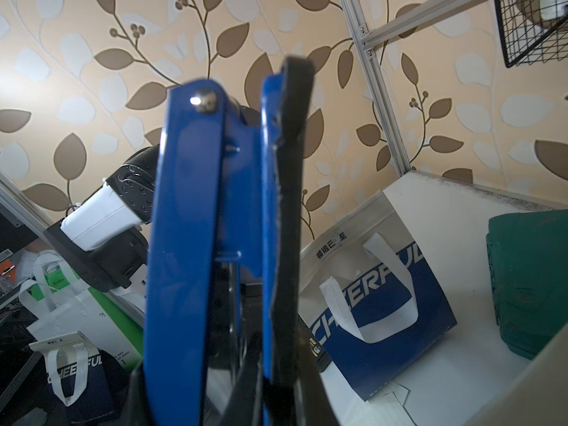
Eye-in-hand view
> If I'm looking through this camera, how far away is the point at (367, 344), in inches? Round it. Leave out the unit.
14
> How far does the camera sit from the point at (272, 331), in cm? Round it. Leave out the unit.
7
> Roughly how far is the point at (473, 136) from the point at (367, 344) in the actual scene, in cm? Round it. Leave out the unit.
53
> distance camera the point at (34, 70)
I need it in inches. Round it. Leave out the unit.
20
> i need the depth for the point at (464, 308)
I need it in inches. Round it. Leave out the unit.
17
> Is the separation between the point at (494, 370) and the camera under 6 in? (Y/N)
N
